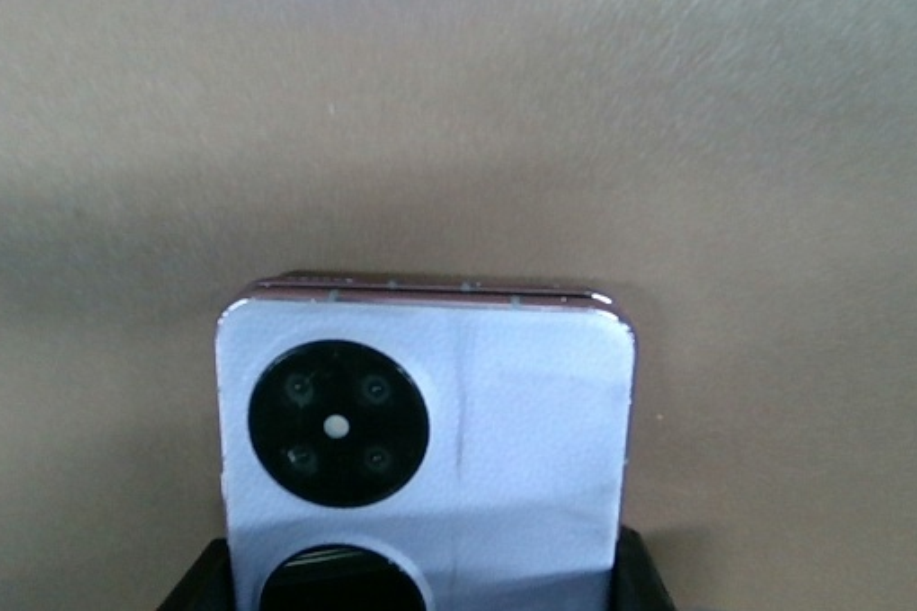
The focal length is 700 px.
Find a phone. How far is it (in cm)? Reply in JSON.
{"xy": [425, 428], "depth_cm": 11.6}
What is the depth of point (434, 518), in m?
0.122
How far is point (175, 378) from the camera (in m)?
0.137
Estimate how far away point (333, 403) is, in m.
0.115
